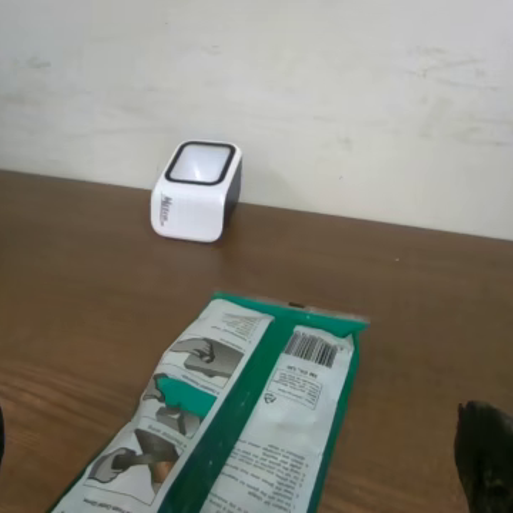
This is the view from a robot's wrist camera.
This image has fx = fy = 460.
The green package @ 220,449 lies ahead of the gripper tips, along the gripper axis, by 13.1 cm.
